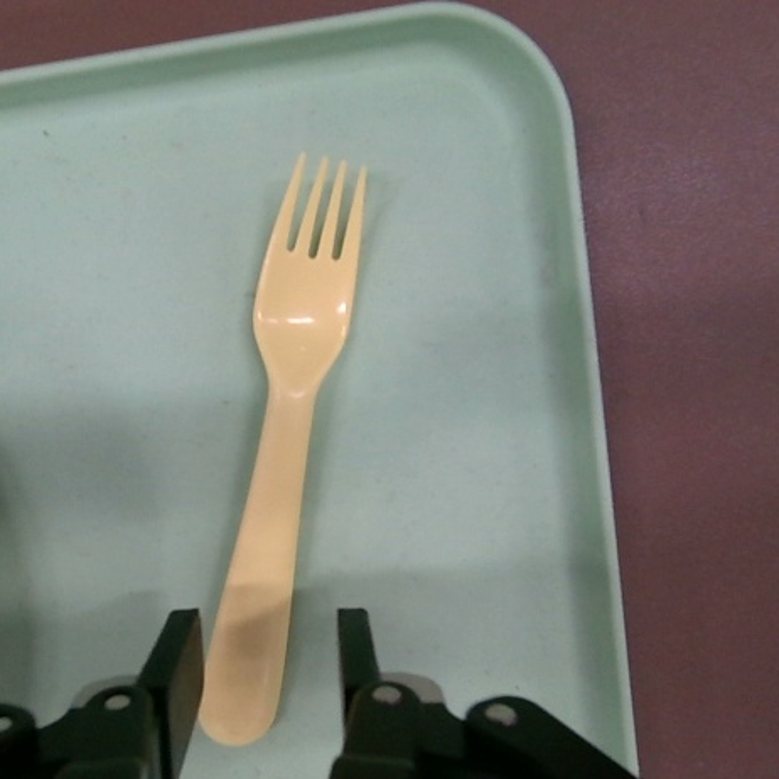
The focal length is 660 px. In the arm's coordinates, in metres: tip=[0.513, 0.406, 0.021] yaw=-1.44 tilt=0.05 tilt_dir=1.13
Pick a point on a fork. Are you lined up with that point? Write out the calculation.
Fork: at (304, 294)
Spot straight below the gripper: (272, 625)
Offset right in the image ≈ 0.009 m
Offset up in the image ≈ 0.088 m
Image right, in the arm's axes = (cos(yaw), sin(yaw)) = (cos(-1.44), sin(-1.44)) = (0.130, -0.991)
Image up, in the arm's axes = (-sin(yaw), cos(yaw)) = (0.991, 0.130)
Move = offset right * image right + offset up * image up = 0.009 * (0.130, -0.991) + 0.088 * (0.991, 0.130) = (0.088, 0.003) m
Target = tip + move = (0.513, 0.406) + (0.088, 0.003) = (0.601, 0.409) m
Distance to move = sqrt(0.088^2 + 0.003^2) = 0.088 m
Lined up (within 0.02 m)? 0.088 >= 0.02, so no
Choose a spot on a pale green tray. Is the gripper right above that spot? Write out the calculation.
Pale green tray: at (12, 265)
Spot straight below the gripper: (272, 625)
Offset right in the image ≈ -0.069 m
Offset up in the image ≈ 0.098 m
Image right, in the arm's axes = (cos(yaw), sin(yaw)) = (cos(-1.44), sin(-1.44)) = (0.130, -0.991)
Image up, in the arm's axes = (-sin(yaw), cos(yaw)) = (0.991, 0.130)
Move = offset right * image right + offset up * image up = -0.069 * (0.130, -0.991) + 0.098 * (0.991, 0.130) = (0.088, 0.081) m
Target = tip + move = (0.513, 0.406) + (0.088, 0.081) = (0.601, 0.487) m
Distance to move = sqrt(0.088^2 + 0.081^2) = 0.120 m
Lined up (within 0.02 m)? 0.120 >= 0.02, so no
